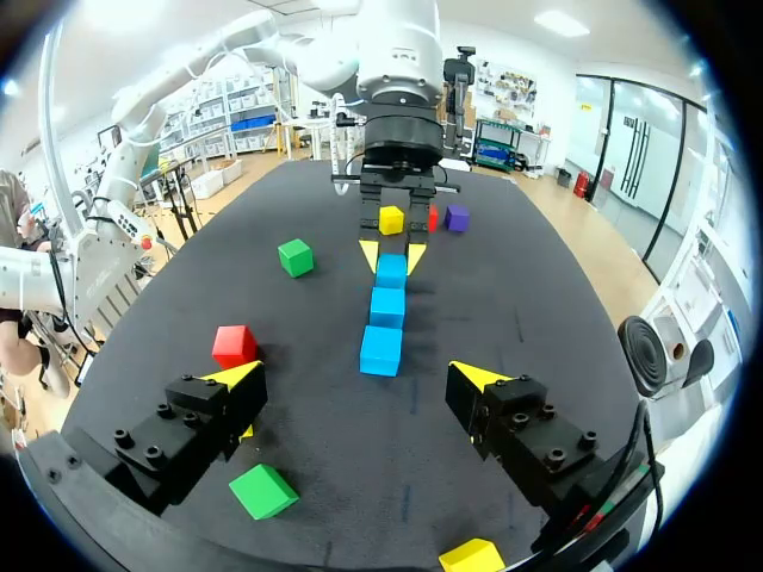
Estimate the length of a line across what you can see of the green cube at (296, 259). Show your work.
Actual span ≈ 4.3 cm
Edge pixels: (288, 242), (304, 274)
Span in the image = √((304 - 288)² + (274 - 242)²) = 36 px
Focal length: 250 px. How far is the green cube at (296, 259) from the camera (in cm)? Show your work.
Depth = focal length · actual span / span in the image = 250 · 4.3 / 36 = 29.9 cm
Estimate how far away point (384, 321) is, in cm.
22.2
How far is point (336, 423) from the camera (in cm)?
16.6
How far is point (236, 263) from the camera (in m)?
0.309
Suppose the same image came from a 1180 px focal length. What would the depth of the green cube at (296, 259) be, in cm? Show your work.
Depth = focal length · actual span / span in the image = 1180 · 4.3 / 36 = 140.9 cm
